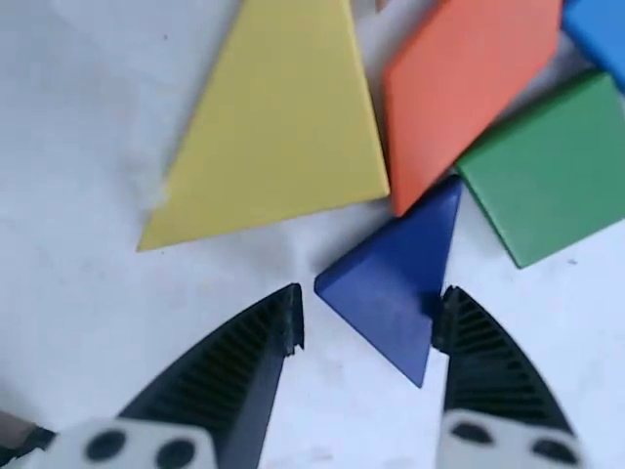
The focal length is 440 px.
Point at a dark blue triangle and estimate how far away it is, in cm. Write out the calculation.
Pixel: (391, 284)
Endpoints: (335, 261), (442, 282)
Apparent span = √((442 − 335)² + (282 − 261)²) = 109 px
Physical span ≈ 3.3 cm
Distance from the camera = focal length × physical span / apparent span = 440 × 3.3 / 109 = 13.3 cm
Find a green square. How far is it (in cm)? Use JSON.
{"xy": [547, 166], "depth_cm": 11.9}
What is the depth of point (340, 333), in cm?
15.6
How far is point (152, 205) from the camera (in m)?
0.133
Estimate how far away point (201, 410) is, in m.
0.086
